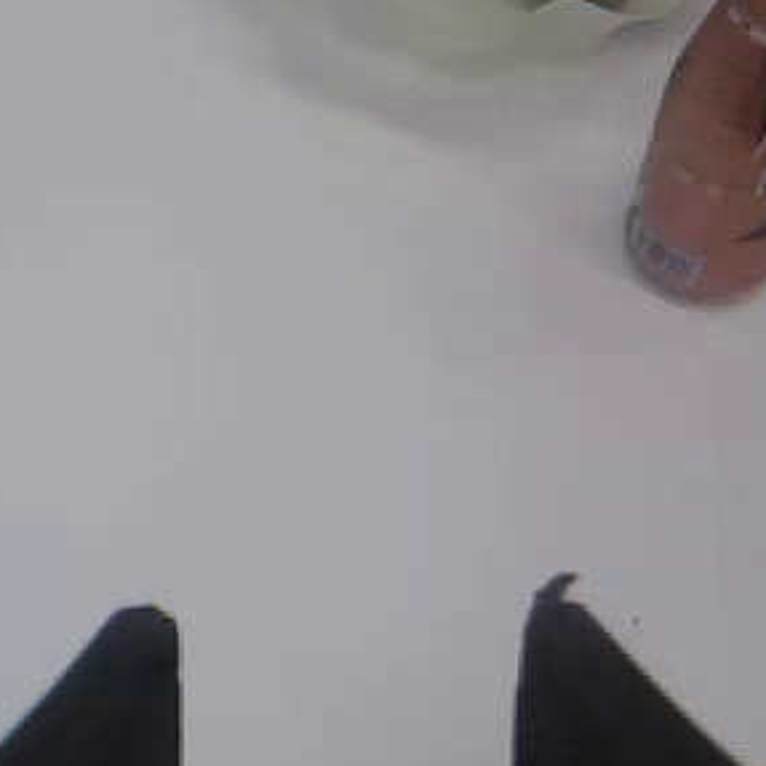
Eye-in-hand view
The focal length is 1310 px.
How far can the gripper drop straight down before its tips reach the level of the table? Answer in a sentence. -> I'd estimate 9.4 in.
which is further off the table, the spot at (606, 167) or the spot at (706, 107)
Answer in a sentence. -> The spot at (706, 107) is higher.
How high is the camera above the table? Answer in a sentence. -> The camera is at 13.8 in.
